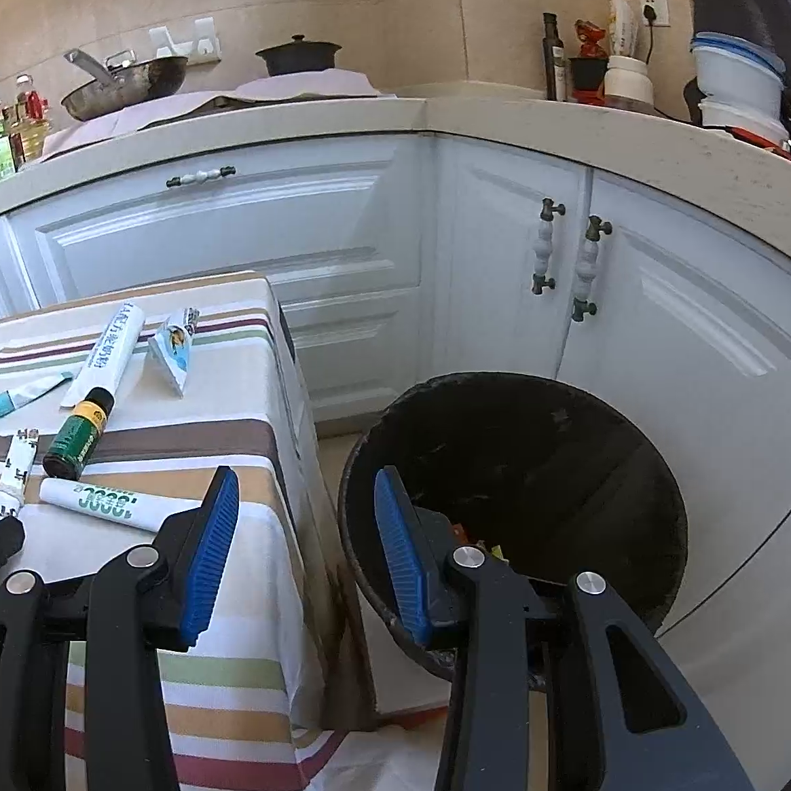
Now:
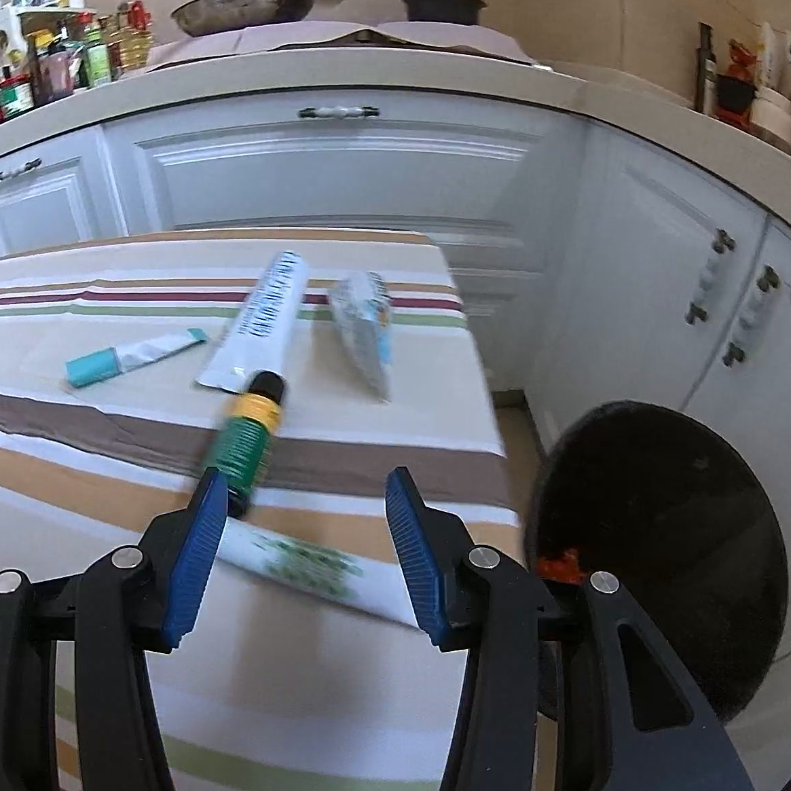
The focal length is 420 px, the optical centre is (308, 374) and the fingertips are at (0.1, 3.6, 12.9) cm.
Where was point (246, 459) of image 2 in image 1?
[71, 438]
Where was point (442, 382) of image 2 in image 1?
[229, 378]
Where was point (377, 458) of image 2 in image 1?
[169, 434]
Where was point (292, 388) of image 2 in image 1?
[120, 399]
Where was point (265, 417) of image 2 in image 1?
[90, 414]
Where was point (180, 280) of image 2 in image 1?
[61, 339]
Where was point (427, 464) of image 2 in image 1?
[205, 433]
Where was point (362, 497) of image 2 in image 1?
[154, 459]
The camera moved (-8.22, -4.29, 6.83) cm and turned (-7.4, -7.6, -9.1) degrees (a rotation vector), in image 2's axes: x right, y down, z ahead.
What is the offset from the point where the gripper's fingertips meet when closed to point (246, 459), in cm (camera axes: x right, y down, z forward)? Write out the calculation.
Match in image 1: (71, 438)
Lens distortion: large, but it has little effect on this depth
Without the rotation = (71, 438) rotated by (7.4, 7.6, 9.1) degrees = (138, 350)
Shift in y = 350 - 459 = -109 px
Pixels from centre = 350 - 374 = -24 px
Depth = (focal length * move down - pixels from centre * move ahead) / shift = (420 * (-4.29) - (-24) * 6.83) / (-109) = (-1801.8 - (-163.92)) / (-109) = -1637.88 / (-109) = 15.0 cm
Right of the camera = (x - centre x) * depth / focal length = (246 - 308) * 15.0 / 420 = -2.2 cm
Down from the camera = (y - centre y) * depth / focal length = (459 - 374) * 15.0 / 420 = 3.0 cm
From the fingertips = (right, down, depth) - fingertips = (-2.2, 3.0, 15.0) - (0.1, 3.6, 12.9) = (-2.3, -0.6, 2.1) cm
Would closing now pinch that exact spot? no
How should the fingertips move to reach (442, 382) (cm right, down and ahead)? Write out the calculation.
Match in image 1: (229, 378)
Lens distortion: small
Without the rotation = (229, 378) rotated by (7.4, 7.6, 9.1) degrees = (290, 316)
Shift in x = 290 - 442 = -152 px
Pixels from centre = 290 - 308 = -18 px
Depth = (focal length * move right - pixels from centre * move ahead) / shift = (420 * (-8.22) - (-18) * 6.83) / (-152) = (-3452.4 - (-122.94)) / (-152) = -3329.46 / (-152) = 21.9 cm
Right of the camera ≈ 7.3 cm
Down from the camera ≈ 0.4 cm
From the fingertips = (right, down, depth) - fingertips = (7.3, 0.4, 21.9) - (0.1, 3.6, 12.9) = (7.2, -3.2, 9.0) cm
Would closing now pinch that exact spot? no
